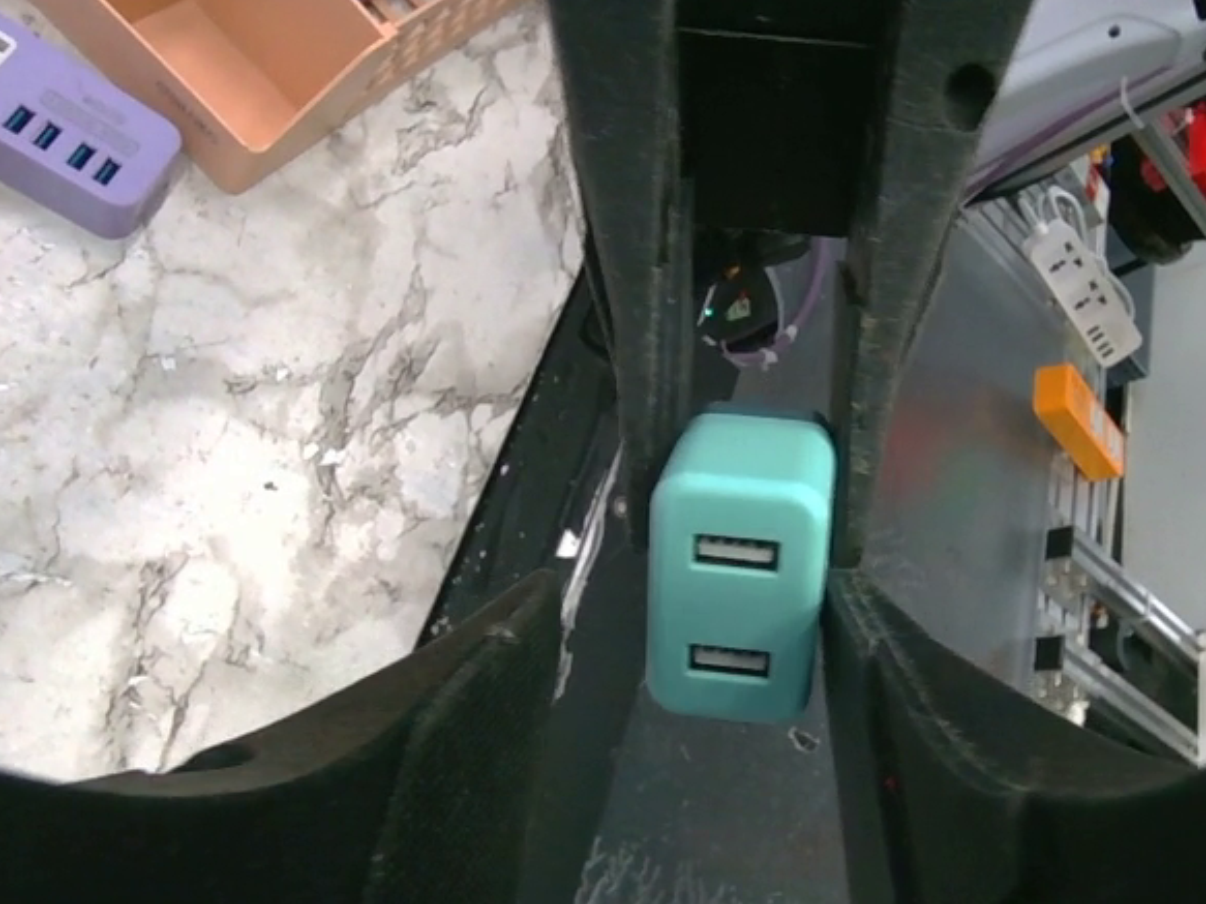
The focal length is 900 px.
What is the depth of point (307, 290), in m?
0.43
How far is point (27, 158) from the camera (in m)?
0.34
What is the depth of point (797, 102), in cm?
16.6
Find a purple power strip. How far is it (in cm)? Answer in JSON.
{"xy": [7, 96], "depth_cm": 34.1}
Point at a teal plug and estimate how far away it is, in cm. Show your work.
Position in the image: (741, 565)
Edges: (723, 719), (751, 414)
Span in the image = sqrt((751 - 723)^2 + (719 - 414)^2) = 306 px
Physical span ≈ 4.9 cm
Depth = focal length * physical span / span in the image = 900 * 4.9 / 306 = 14.4 cm
